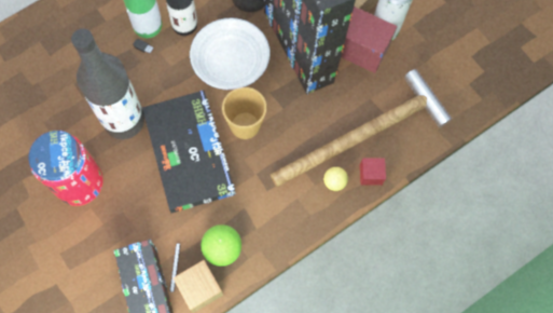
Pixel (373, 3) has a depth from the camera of 1.235 meters.
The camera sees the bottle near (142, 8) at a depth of 1.122 meters.
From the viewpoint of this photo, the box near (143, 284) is 0.997 meters away.
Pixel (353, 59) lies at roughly 1.199 meters from the camera.
